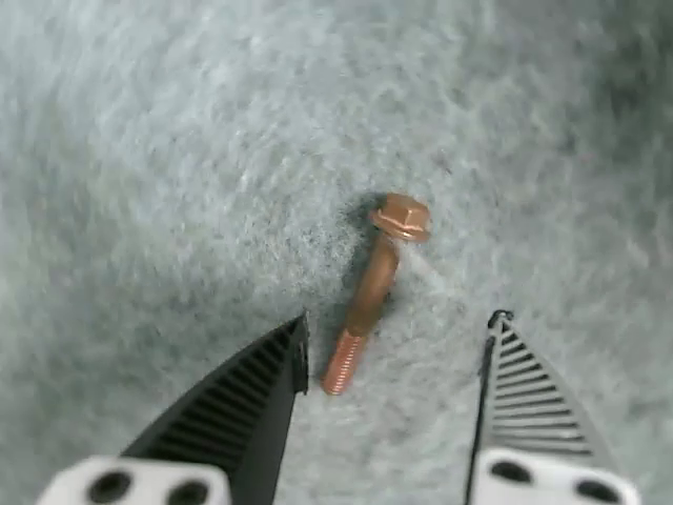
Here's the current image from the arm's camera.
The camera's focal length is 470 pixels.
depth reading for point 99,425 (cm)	20.2
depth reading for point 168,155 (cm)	17.0
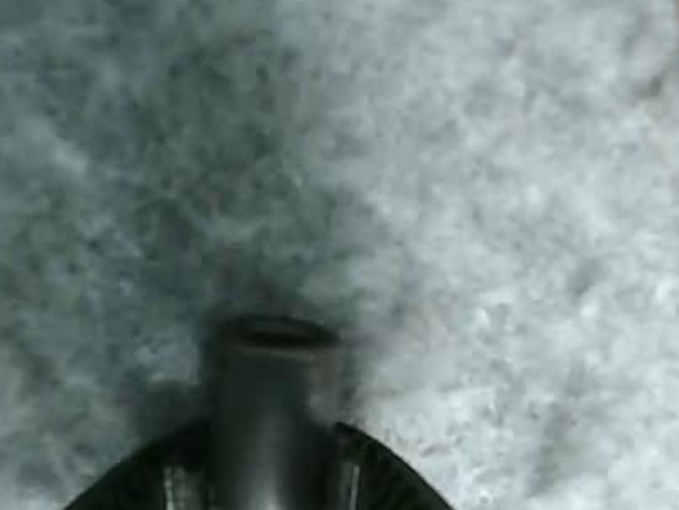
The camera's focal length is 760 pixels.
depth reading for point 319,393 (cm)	11.4
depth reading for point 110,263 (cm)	14.3
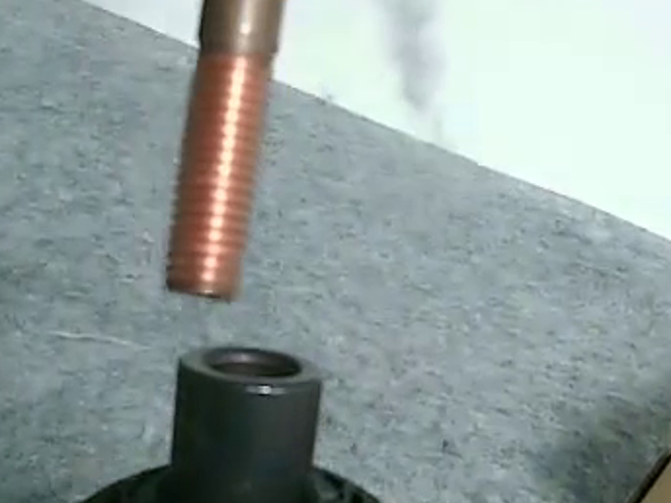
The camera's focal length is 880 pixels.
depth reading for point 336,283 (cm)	35.5
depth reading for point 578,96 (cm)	44.0
